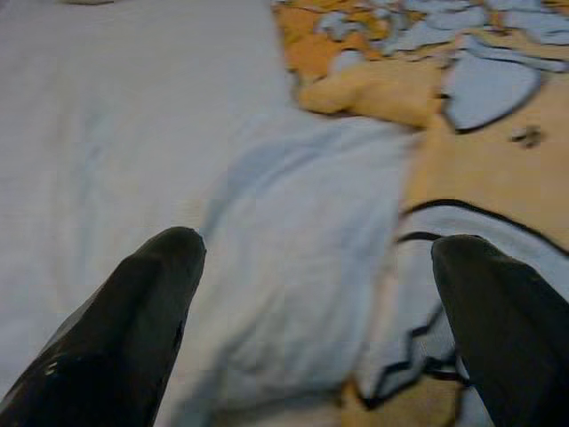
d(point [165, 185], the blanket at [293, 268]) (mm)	156
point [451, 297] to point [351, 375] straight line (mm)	173
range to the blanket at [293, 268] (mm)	268
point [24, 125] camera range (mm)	471
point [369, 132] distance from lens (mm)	360
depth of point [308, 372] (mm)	248
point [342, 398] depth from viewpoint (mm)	250
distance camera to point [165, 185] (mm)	342
